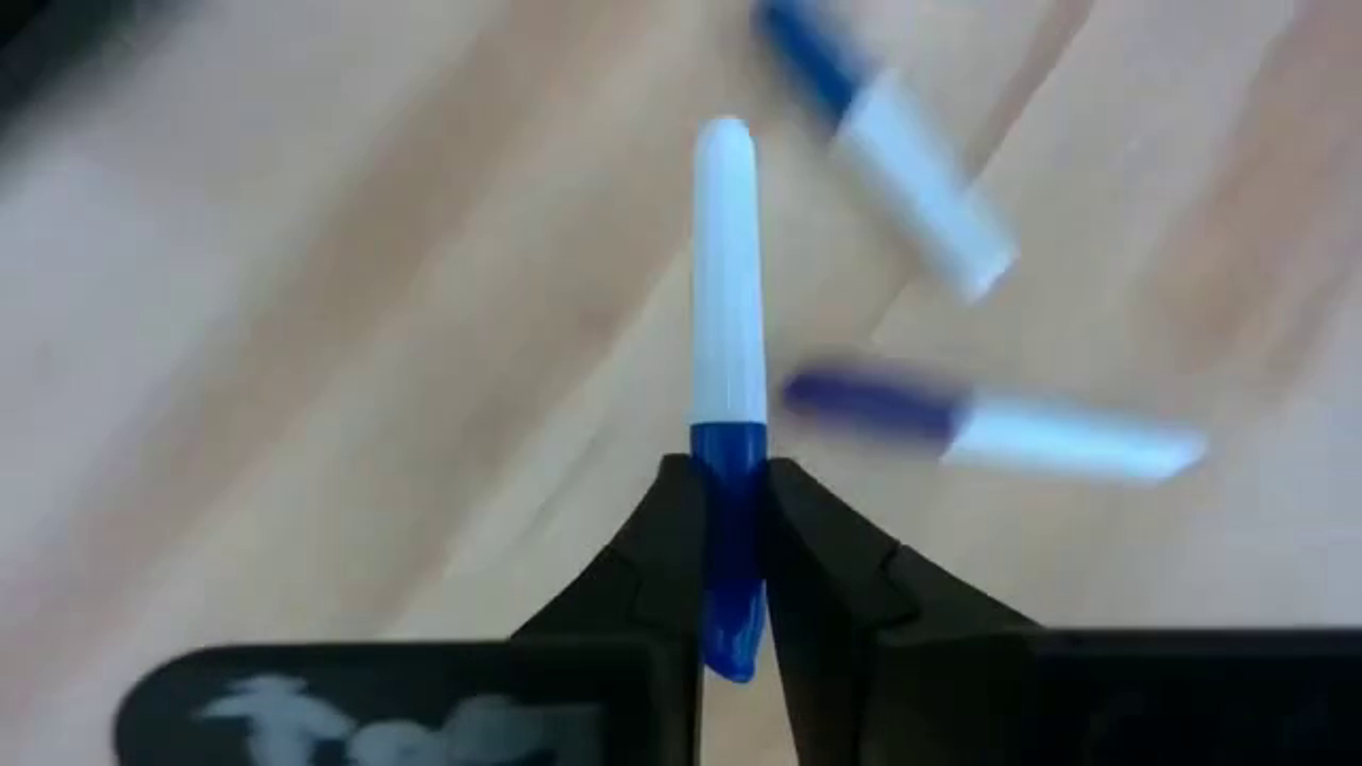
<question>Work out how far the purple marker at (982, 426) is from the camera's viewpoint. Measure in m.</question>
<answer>roughly 0.143 meters</answer>
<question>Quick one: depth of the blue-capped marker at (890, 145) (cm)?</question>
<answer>roughly 15.6 centimeters</answer>
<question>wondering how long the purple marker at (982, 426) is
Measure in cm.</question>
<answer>roughly 9.0 centimeters</answer>
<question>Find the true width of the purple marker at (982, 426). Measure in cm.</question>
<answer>roughly 1.5 centimeters</answer>
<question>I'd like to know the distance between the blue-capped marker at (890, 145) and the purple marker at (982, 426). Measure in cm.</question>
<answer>roughly 6.6 centimeters</answer>
